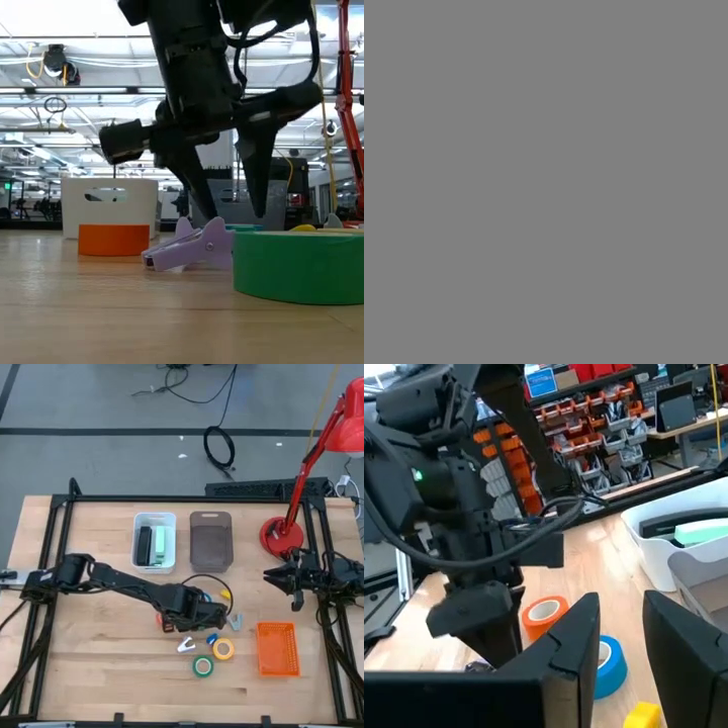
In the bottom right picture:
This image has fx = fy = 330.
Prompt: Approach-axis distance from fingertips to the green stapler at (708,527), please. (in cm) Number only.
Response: 32.6

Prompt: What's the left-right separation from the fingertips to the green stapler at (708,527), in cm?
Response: 15.0 right

